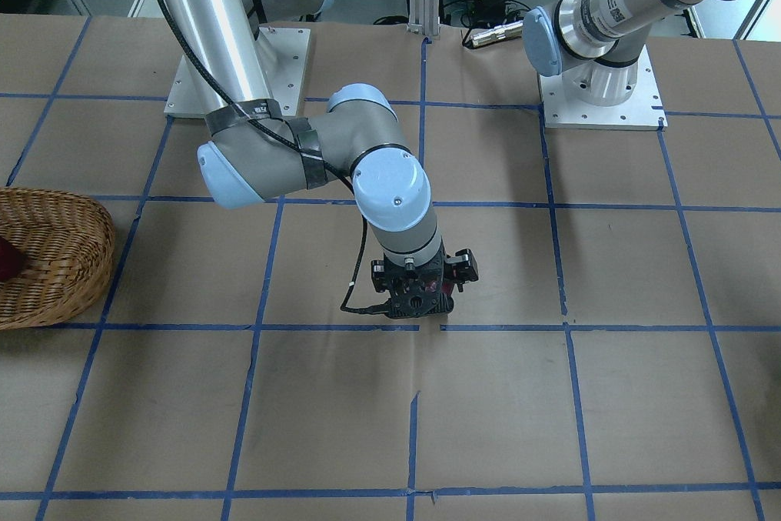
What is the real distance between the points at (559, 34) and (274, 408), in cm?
73.3
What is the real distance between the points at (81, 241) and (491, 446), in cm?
74.2
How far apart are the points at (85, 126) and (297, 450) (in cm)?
76.6
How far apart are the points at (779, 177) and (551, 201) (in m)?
0.458
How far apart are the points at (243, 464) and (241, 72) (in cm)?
51.9
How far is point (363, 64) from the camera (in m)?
1.145
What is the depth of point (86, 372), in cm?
79.6
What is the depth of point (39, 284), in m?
0.839
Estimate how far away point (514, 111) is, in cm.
108.8
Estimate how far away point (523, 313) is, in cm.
87.3
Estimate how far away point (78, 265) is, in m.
0.862
